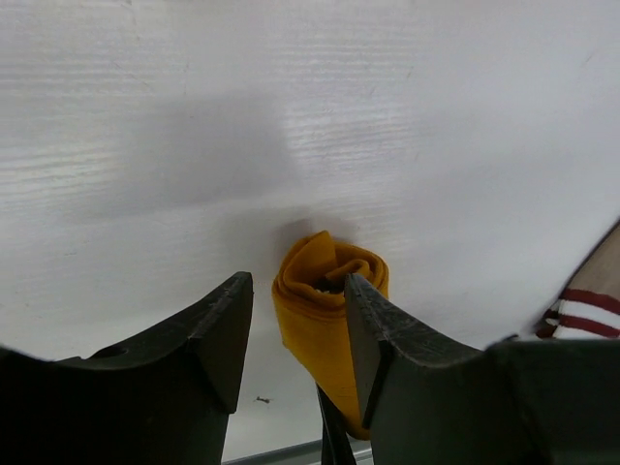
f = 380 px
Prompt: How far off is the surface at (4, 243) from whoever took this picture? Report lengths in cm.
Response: 16.5 cm

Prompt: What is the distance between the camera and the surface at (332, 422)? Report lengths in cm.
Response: 18.1 cm

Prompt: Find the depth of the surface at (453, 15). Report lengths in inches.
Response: 6.1 in

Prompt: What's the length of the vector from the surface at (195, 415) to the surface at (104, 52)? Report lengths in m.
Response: 0.128 m

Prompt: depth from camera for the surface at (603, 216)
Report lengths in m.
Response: 0.246 m

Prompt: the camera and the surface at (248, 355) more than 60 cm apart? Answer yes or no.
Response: No

